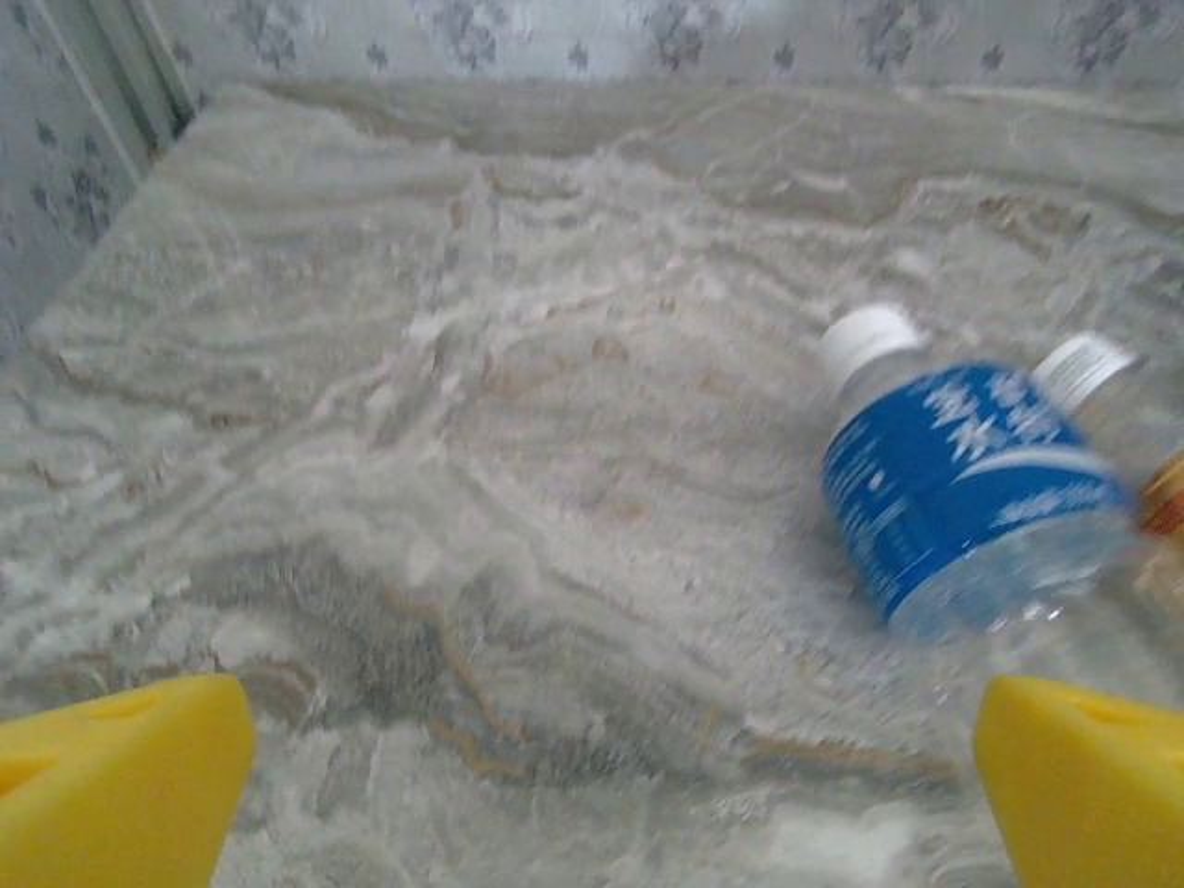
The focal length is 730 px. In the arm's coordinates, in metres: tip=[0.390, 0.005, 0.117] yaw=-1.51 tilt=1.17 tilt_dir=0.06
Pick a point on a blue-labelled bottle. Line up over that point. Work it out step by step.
Blue-labelled bottle: at (972, 500)
Where the gripper would land: (613, 879)
Offset right in the image ≈ 0.082 m
Offset up in the image ≈ 0.064 m
Image right, in the arm's axes = (cos(yaw), sin(yaw)) = (cos(-1.51), sin(-1.51)) = (0.061, -0.998)
Image up, in the arm's axes = (-sin(yaw), cos(yaw)) = (0.998, 0.061)
Move = offset right · image right + offset up · image up = 0.082 · (0.061, -0.998) + 0.064 · (0.998, 0.061) = (0.069, -0.078) m
Target = tip + move = (0.390, 0.005) + (0.069, -0.078) = (0.459, -0.073) m
Length of the move = √(0.069² + (-0.078)²) = 0.104 m
Lined up before the move (within 0.02 m)? 0.104 ≥ 0.02, so no
